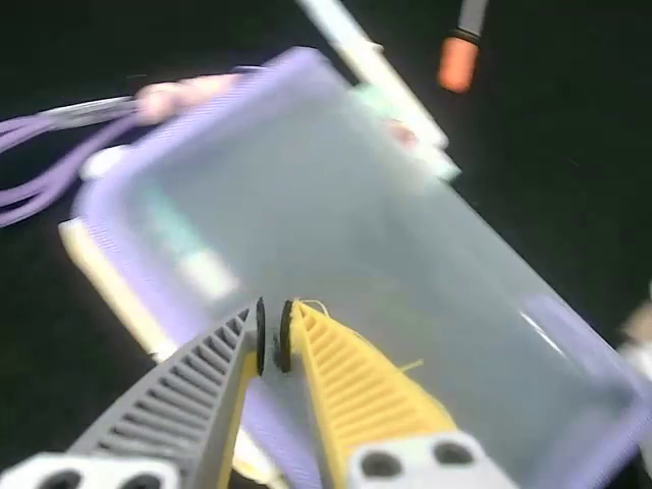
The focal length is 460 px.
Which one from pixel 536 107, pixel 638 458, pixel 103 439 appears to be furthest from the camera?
pixel 536 107

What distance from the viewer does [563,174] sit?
231mm

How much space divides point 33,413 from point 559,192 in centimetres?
25.5

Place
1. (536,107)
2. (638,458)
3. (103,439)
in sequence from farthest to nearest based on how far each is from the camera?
(536,107)
(638,458)
(103,439)

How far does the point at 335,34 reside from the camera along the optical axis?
257mm

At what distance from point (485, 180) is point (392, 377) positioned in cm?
15.6

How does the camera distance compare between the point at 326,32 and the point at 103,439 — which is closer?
the point at 103,439

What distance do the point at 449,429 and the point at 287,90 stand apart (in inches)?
7.33

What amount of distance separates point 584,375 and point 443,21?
0.20 metres

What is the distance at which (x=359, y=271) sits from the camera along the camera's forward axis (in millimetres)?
222

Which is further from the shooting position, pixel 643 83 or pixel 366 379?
pixel 643 83

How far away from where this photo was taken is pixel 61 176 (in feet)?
0.73

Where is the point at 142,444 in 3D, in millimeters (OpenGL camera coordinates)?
(-30, -35, -80)

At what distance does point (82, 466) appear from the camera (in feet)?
0.23

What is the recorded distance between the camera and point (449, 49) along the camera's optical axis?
0.836 feet

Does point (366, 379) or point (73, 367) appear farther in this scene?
point (73, 367)

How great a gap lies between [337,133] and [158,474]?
186 mm

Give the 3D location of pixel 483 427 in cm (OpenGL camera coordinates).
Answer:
(6.9, -7.7, -19.1)

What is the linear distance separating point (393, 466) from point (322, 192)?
0.527ft

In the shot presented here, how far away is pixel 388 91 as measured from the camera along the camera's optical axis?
24.4cm

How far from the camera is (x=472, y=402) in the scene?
0.19 metres

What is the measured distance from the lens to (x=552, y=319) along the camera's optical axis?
20.6 centimetres

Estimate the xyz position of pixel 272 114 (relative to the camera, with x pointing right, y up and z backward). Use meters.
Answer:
(-0.021, 0.060, -0.226)
